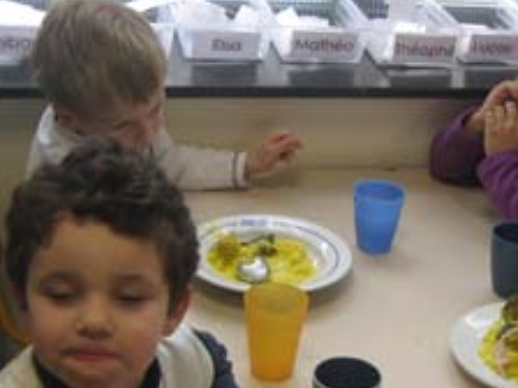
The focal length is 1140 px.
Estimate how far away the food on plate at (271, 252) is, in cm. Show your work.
Opposite edges: (205, 257), (313, 260)
Actual span ≈ 16.5 cm
Apparent span = √((313 - 205)² + (260 - 257)²) = 108 px
Depth = focal length × actual span / apparent span = 1140 × 16.5 / 108 = 174.2 cm
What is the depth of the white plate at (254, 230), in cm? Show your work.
Opposite edges: (199, 256), (352, 254)
Actual span ≈ 24.3 cm
Apparent span = √((352 - 199)² + (256 - 254)²) = 153 px
Depth = focal length × actual span / apparent span = 1140 × 24.3 / 153 = 181.1 cm
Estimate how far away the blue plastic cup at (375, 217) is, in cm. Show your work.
Opposite edges: (377, 178), (377, 256)
Actual span ≈ 12.3 cm
Apparent span = 256 - 178 = 78 px
Depth = focal length × actual span / apparent span = 1140 × 12.3 / 78 = 179.8 cm
